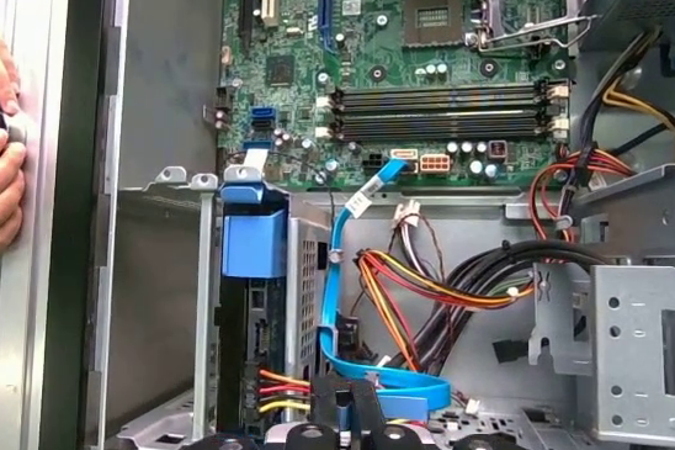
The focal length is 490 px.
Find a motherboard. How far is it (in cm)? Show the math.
Location: (362, 59)
Endpoints: (222, 50), (568, 50)
Size in the image = 568 - 222 = 346 px
Actual size ~ 24.4 cm
Depth = focal length * actual size / size in the image = 490 * 24.4 / 346 = 34.6 cm
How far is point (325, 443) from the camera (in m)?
0.109
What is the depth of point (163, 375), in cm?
29.3
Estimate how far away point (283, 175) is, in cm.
35.5
